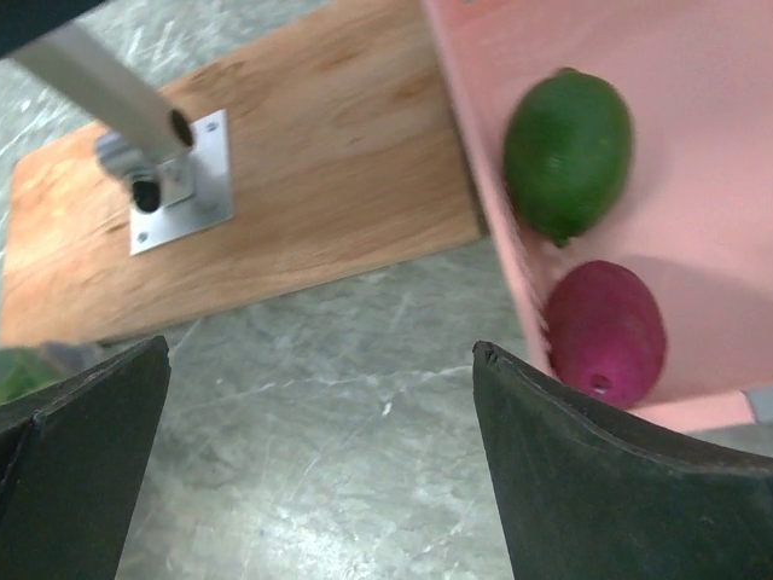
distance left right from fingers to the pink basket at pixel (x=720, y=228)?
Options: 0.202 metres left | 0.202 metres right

0.202 metres right

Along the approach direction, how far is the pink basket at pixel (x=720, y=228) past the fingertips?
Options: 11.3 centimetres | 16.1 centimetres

11.3 centimetres

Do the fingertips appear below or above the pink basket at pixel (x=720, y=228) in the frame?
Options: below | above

below

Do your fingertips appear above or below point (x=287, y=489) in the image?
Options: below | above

above

